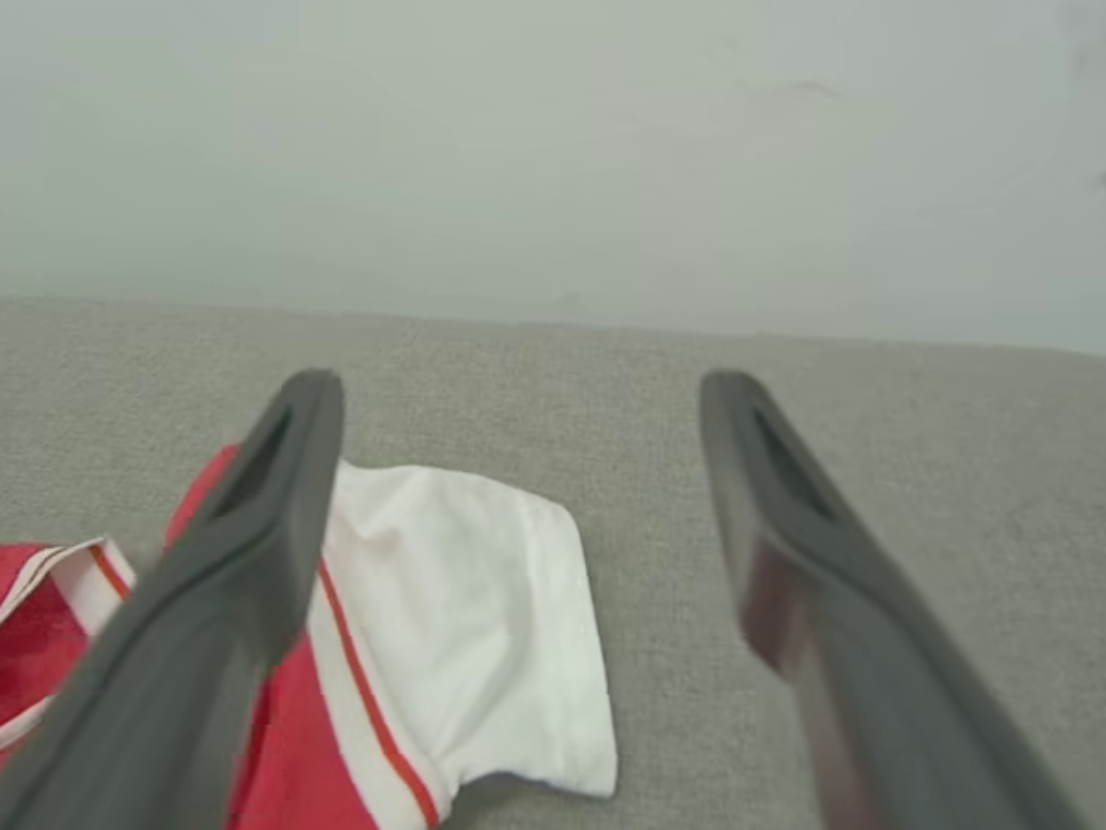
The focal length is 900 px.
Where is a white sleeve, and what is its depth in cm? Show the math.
Location: (449, 551)
Opposite edges: (441, 470), (489, 772)
Apparent span = √((489 - 441)² + (772 - 470)²) = 306 px
Physical span ≈ 9.2 cm
Distance = focal length × physical span / apparent span = 900 × 9.2 / 306 = 27.1 cm
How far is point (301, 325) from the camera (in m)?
0.459
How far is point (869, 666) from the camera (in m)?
0.072
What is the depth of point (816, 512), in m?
0.086
